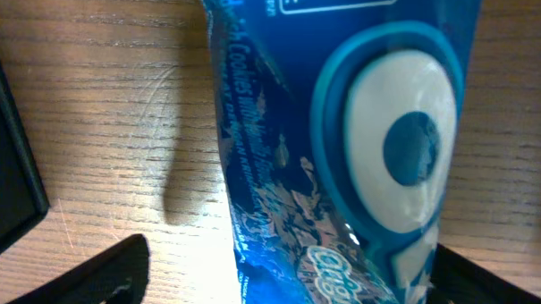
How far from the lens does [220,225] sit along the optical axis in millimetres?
103

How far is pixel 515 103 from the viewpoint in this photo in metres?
0.075

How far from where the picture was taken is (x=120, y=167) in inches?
3.85

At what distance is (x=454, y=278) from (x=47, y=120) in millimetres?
124

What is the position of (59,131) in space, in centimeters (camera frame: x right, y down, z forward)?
(-6.9, -0.7, 9.4)

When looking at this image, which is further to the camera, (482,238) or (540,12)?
(482,238)

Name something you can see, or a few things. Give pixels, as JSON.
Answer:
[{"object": "blue packet", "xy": [347, 124]}]

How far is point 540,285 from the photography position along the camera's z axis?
0.324 ft

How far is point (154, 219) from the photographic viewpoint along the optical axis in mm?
106

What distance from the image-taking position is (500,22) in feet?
0.223

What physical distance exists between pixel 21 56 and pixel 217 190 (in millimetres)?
70

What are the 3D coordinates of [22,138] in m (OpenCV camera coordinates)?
(-0.082, -0.005, 0.095)

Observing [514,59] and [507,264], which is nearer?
[514,59]

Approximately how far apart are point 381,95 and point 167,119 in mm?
67

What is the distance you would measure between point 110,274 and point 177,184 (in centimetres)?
3.2

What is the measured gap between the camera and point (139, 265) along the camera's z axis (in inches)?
3.64

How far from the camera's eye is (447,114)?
43 millimetres
